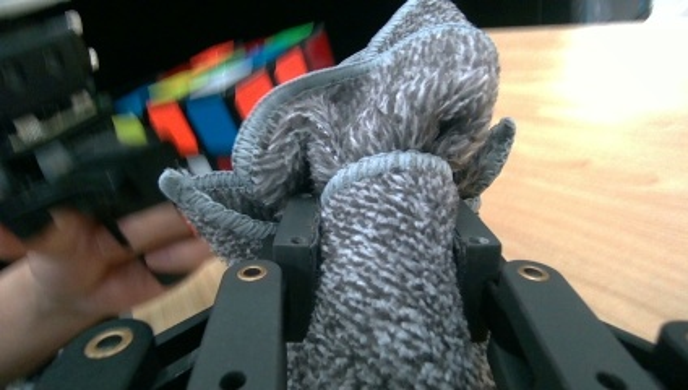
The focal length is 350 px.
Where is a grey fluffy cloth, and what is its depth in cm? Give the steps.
Location: (369, 134)
Endpoints: (302, 78), (484, 359)
Span in pixels = √((484 - 302)² + (359 - 78)²) = 335 px
True span ≈ 7.8 cm
Depth = focal length × true span / span in pixels = 350 × 7.8 / 335 = 8.1 cm
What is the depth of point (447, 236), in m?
0.079
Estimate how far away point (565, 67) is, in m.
0.376
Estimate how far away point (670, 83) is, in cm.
29.5
